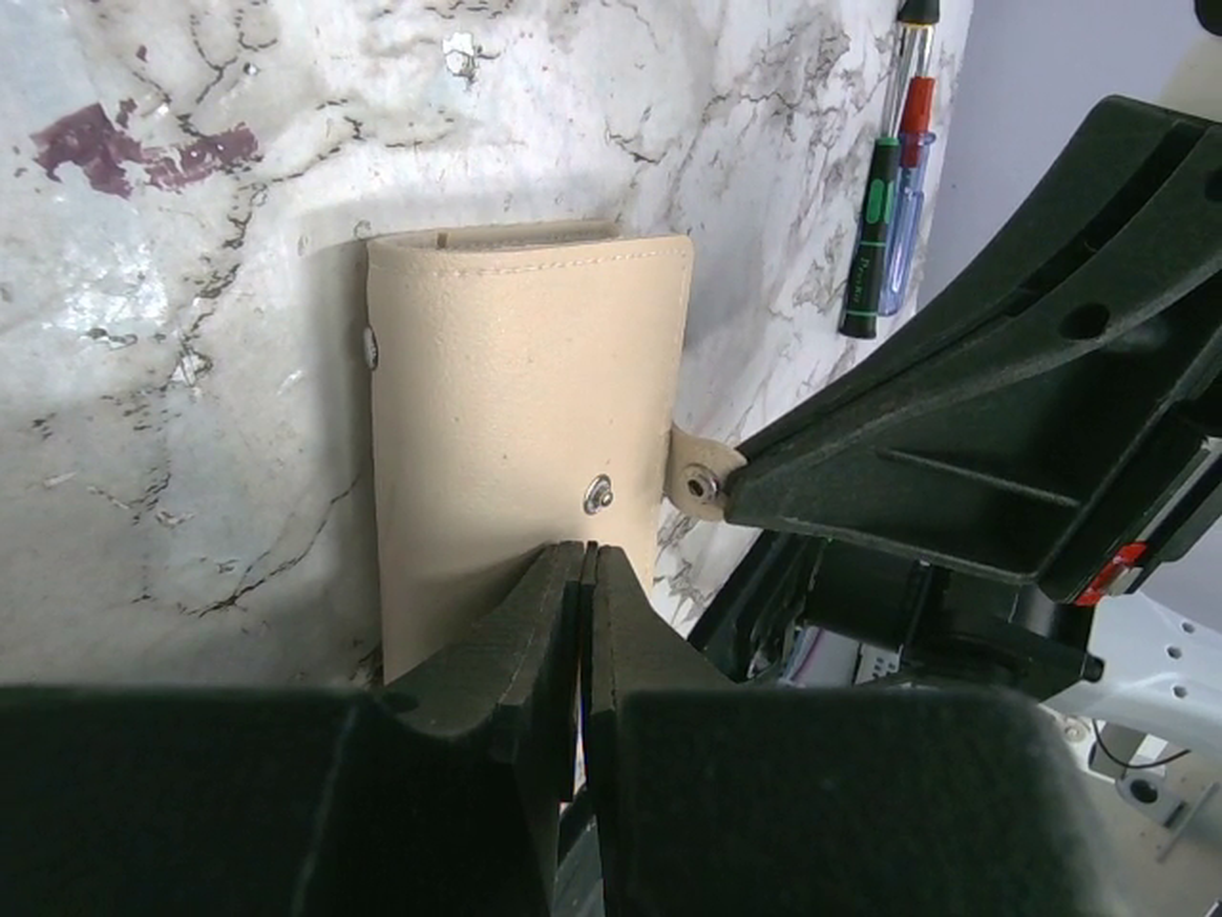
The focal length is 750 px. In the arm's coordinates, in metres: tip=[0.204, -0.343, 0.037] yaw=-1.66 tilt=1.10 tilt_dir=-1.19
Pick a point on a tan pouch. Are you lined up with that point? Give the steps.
Tan pouch: at (527, 342)
Where the gripper would land if it went straight down: (480, 529)
Offset right in the image ≈ -0.011 m, ignoring height (the point only appears right of the landing spot because of the viewpoint)
Offset up in the image ≈ 0.048 m
Image right, in the arm's axes = (cos(yaw), sin(yaw)) = (cos(-1.66), sin(-1.66)) = (-0.089, -0.996)
Image up, in the arm's axes = (-sin(yaw), cos(yaw)) = (0.996, -0.089)
Move = offset right · image right + offset up · image up = -0.011 · (-0.089, -0.996) + 0.048 · (0.996, -0.089) = (0.049, 0.007) m
Target = tip + move = (0.204, -0.343) + (0.049, 0.007) = (0.253, -0.336) m
Distance to move = √(0.049² + 0.007²) = 0.049 m
Lined up (within 0.02 m)? 0.049 ≥ 0.02, so no
